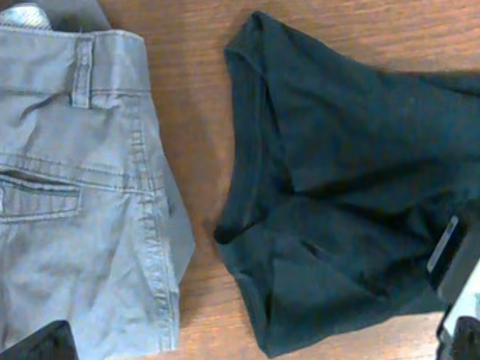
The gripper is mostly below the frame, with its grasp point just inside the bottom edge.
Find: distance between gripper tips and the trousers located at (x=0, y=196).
27 centimetres
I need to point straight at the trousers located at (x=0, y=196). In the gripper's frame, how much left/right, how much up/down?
18 centimetres left, 7 centimetres down
